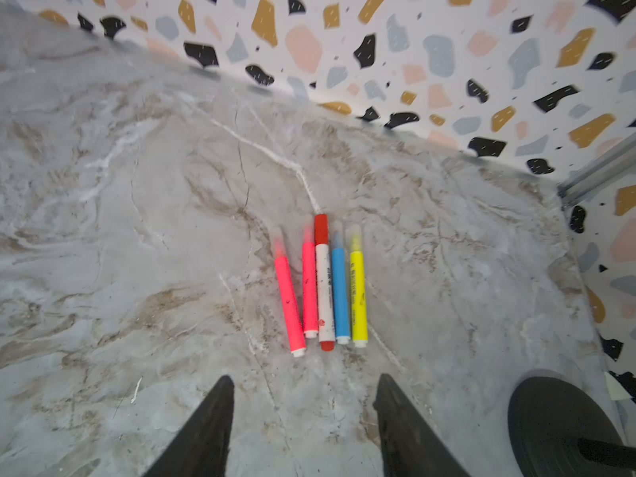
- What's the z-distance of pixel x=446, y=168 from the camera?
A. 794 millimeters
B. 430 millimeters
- B
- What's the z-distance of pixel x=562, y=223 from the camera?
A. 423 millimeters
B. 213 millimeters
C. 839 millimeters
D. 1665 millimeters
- A
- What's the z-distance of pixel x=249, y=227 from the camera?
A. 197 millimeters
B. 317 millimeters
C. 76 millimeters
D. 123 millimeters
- B
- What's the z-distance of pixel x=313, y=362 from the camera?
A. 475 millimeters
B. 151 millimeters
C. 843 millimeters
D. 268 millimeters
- D
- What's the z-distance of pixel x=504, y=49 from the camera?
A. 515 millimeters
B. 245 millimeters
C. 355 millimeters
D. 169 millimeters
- C
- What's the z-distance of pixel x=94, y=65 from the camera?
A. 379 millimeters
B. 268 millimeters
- A
